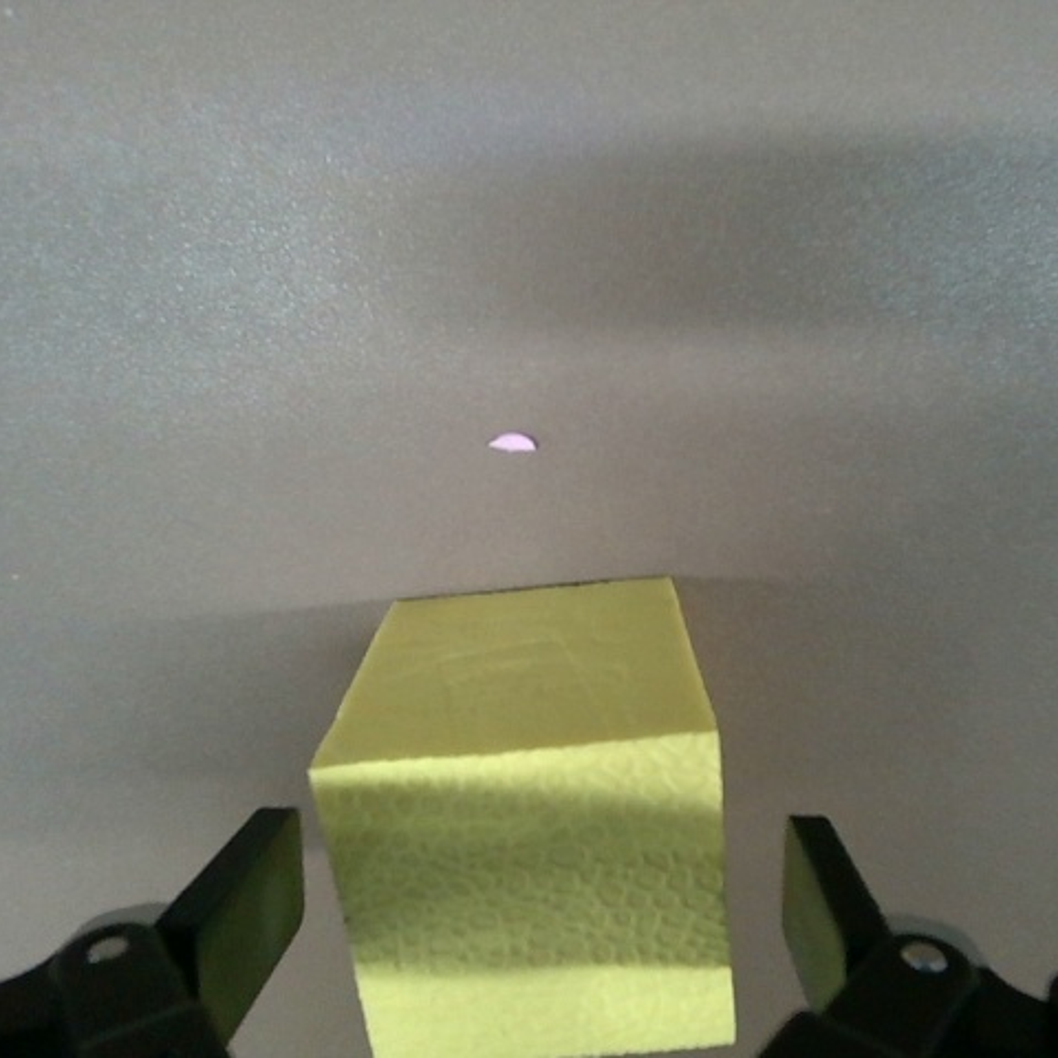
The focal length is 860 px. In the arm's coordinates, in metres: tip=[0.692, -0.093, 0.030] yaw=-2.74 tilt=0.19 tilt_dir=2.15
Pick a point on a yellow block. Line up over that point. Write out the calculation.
Yellow block: pixel (530, 867)
Going straight down, the gripper lands at: (544, 861)
Offset right in the picture: about 0.000 m
Offset up in the picture: about 0.022 m
Picture right, in the arm's axes = (cos(yaw), sin(yaw)) = (cos(-2.74), sin(-2.74)) = (-0.920, -0.391)
Picture up, in the arm's axes = (-sin(yaw), cos(yaw)) = (0.391, -0.920)
Move = offset right * picture right + offset up * picture up = 0.000 * (-0.920, -0.391) + 0.022 * (0.391, -0.920) = (0.009, -0.020) m
Target = tip + move = (0.692, -0.093) + (0.009, -0.020) = (0.701, -0.113) m
Distance to move = sqrt(0.009^2 + (-0.020)^2) = 0.022 m
Lined up before the move (within 0.02 m)? 0.022 >= 0.02, so no
